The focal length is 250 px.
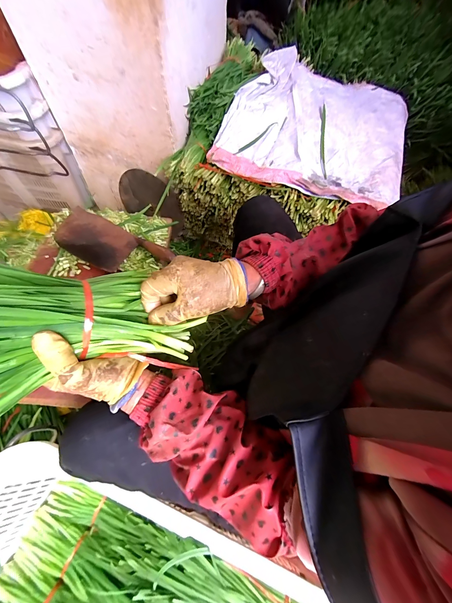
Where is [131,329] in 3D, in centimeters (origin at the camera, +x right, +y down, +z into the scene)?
(-10.2, 3.1, 27.1)

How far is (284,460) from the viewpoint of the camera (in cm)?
24.4

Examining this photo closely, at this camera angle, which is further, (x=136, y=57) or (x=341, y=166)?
(x=341, y=166)

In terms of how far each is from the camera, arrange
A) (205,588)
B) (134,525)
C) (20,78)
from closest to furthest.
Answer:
(205,588)
(134,525)
(20,78)

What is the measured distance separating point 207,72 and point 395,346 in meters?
1.032

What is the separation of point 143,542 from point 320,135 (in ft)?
3.463

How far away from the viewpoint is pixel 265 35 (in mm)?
1577

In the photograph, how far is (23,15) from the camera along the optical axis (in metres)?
0.544

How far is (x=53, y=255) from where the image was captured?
629 millimetres

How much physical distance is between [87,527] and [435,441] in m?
0.634

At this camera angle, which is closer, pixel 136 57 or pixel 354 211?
pixel 354 211

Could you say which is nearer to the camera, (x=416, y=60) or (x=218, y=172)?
(x=218, y=172)

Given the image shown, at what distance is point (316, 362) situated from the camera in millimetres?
245

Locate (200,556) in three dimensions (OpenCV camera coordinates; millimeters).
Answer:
(-45, 445, 440)

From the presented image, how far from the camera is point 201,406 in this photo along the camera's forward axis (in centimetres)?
28.0

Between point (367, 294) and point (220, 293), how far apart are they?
0.148m

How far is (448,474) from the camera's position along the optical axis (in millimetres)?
123

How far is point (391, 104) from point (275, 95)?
38.2 cm

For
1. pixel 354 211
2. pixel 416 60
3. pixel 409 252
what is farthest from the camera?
pixel 416 60

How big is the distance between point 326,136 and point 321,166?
0.089m

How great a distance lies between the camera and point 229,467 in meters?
0.248

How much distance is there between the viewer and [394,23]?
3.307ft

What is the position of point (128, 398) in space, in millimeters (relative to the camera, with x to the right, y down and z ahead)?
(-108, 107, 277)
